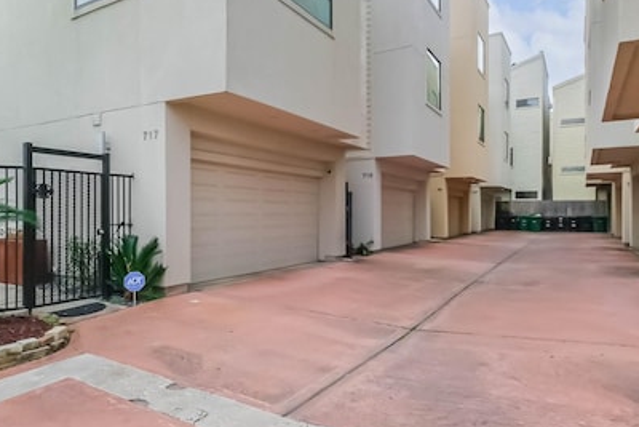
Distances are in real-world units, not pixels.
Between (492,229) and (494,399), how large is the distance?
29927 millimetres

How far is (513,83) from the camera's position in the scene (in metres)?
35.5

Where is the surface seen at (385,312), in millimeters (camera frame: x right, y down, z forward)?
(909, 1365, 6378)

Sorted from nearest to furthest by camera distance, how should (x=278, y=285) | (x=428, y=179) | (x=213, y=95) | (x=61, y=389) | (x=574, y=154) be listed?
(x=61, y=389) → (x=213, y=95) → (x=278, y=285) → (x=428, y=179) → (x=574, y=154)

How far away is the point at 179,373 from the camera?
4.01m

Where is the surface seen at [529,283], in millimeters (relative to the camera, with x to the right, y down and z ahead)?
(3980, 1338, 8857)

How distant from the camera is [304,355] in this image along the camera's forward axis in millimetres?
4534

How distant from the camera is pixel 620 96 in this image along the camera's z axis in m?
6.91

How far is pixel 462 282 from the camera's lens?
9.06 meters

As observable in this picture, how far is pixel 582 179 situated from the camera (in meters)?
32.5

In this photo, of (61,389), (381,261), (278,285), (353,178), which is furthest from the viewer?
(353,178)

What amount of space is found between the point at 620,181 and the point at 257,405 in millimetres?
23103

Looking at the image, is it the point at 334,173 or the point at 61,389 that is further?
the point at 334,173

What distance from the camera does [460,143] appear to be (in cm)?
2116

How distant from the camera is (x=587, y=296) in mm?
7516

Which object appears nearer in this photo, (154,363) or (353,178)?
(154,363)

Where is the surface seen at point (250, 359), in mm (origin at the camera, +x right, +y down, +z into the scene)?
(-664, 1389, 4395)

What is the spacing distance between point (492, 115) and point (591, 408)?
24992 millimetres

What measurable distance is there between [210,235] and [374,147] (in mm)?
7255

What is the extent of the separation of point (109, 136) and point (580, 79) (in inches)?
1320

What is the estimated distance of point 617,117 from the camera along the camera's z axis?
8162 millimetres

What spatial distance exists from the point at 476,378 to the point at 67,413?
3201mm

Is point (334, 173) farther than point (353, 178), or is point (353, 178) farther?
point (353, 178)
